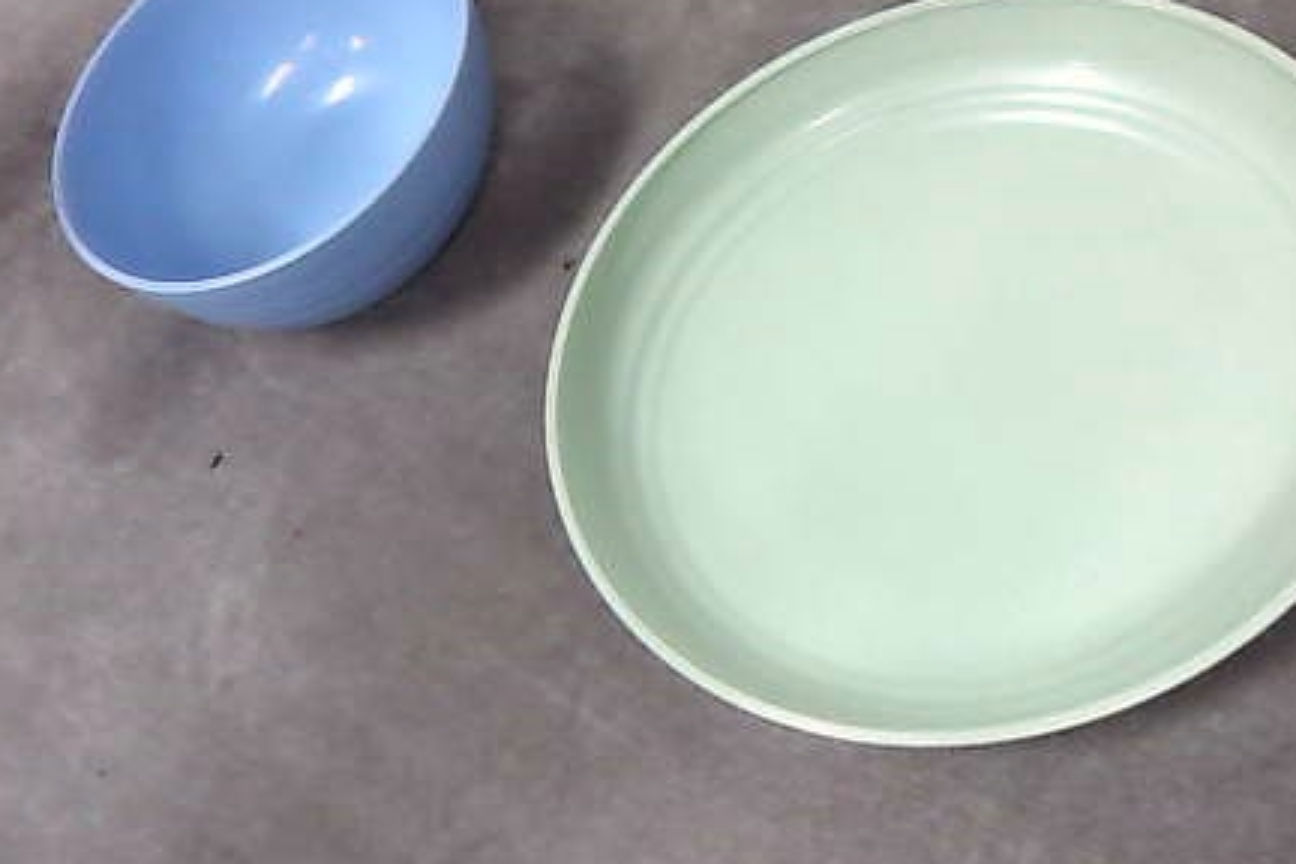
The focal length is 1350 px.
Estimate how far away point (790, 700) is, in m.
0.306
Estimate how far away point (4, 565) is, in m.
0.420
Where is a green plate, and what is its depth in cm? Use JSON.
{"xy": [985, 367], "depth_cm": 33.5}
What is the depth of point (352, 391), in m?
0.401
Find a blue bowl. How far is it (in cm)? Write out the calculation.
Position in the image: (271, 142)
Edge pixels: (61, 121), (490, 121)
Apparent size = 490 − 61 = 429 px
Actual size ≈ 13.1 cm
Distance from the camera = focal length × actual size ÷ apparent size = 1350 × 13.1 ÷ 429 = 41.2 cm
